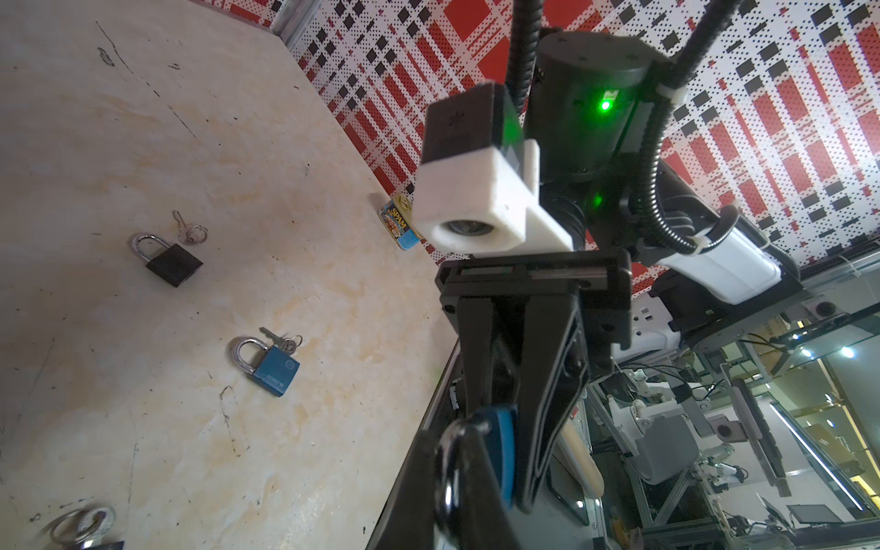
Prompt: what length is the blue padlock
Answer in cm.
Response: 6.6 centimetres

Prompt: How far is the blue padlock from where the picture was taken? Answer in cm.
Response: 30.8 centimetres

